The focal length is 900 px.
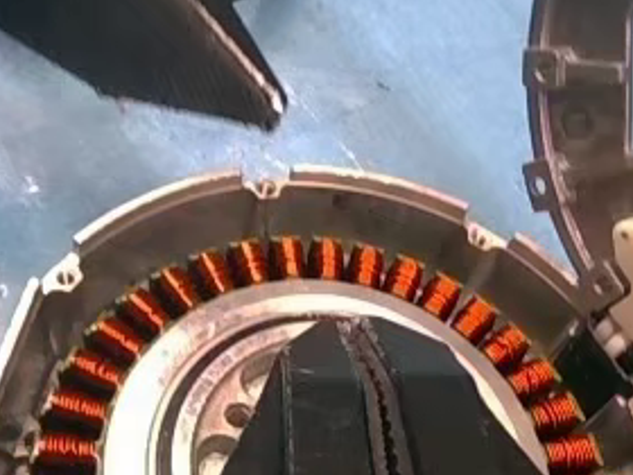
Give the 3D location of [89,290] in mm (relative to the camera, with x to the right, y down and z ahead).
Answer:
(-35, 8, 133)

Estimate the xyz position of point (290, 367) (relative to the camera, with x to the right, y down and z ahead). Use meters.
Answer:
(-0.003, 0.012, 0.085)

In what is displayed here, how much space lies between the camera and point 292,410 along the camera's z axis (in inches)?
3.06

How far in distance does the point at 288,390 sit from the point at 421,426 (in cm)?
1.3

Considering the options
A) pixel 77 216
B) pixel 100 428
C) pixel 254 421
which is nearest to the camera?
pixel 254 421

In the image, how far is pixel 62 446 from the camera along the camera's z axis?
0.119 m

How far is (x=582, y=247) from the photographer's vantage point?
0.138 m

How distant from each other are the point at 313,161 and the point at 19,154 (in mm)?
64

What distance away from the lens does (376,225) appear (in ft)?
0.489

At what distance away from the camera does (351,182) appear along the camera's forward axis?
148 mm

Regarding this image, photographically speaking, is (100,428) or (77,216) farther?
(77,216)

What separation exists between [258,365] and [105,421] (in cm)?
2.4

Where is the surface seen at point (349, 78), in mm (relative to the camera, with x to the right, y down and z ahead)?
(8, -38, 218)

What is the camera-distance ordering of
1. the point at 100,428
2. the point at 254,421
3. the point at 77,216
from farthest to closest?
the point at 77,216
the point at 100,428
the point at 254,421

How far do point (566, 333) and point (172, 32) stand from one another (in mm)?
82

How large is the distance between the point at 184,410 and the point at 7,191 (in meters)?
0.075

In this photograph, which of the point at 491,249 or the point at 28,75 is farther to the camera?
the point at 28,75

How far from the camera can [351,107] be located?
21.2 cm

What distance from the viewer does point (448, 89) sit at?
0.221 meters

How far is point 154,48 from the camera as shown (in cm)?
15.6

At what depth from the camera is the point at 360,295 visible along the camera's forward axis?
143 mm
